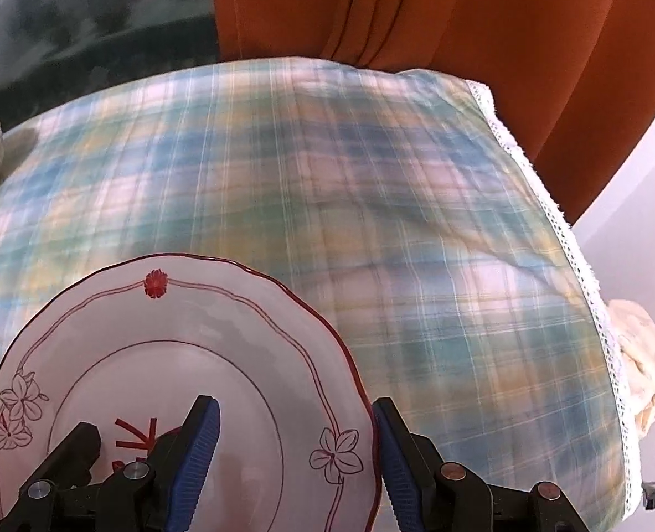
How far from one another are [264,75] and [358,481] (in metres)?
0.442

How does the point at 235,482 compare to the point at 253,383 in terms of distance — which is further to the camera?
the point at 253,383

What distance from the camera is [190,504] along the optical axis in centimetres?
6.5

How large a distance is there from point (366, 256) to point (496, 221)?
0.148 m

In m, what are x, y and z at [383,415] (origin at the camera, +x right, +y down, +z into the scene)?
(0.018, 0.045, 0.097)

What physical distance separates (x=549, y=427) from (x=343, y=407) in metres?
0.204

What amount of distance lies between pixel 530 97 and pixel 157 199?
0.501m

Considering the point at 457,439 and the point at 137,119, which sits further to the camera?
the point at 137,119

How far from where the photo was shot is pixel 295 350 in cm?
12.3

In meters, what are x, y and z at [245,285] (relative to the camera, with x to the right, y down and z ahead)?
(-0.033, 0.008, 0.136)

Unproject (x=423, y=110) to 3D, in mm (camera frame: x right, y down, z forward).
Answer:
(125, -201, 395)

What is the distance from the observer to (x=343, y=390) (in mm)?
110

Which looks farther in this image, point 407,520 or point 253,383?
point 253,383

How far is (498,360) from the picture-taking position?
223 millimetres

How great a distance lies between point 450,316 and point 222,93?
1.175ft

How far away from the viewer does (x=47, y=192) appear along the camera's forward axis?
26.9 centimetres

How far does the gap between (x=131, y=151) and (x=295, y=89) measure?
204 millimetres

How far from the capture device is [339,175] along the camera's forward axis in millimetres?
301

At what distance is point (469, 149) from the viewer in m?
0.358

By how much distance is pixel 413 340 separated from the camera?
222mm

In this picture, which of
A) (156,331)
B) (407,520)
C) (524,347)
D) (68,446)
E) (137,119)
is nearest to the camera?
(407,520)

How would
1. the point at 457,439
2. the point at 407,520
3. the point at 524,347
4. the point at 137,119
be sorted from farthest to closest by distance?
the point at 137,119
the point at 524,347
the point at 457,439
the point at 407,520

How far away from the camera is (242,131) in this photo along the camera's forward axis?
0.329 m
